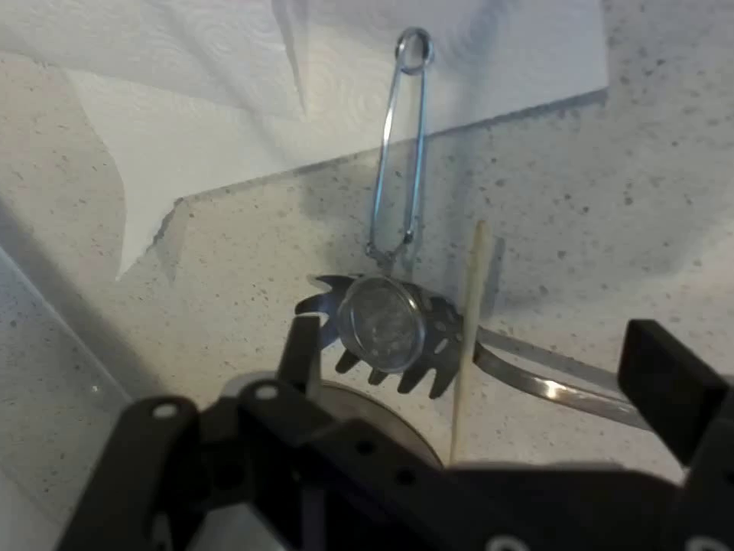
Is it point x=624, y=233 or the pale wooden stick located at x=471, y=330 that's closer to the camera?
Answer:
point x=624, y=233
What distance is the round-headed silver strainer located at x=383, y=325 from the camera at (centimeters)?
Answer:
29.6 cm
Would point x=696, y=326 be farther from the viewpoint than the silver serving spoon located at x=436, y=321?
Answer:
nope
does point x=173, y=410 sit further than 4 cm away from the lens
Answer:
yep
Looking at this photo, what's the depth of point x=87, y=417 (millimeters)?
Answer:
465 mm
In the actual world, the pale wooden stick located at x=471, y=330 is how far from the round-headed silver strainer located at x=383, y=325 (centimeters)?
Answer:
4.6 cm
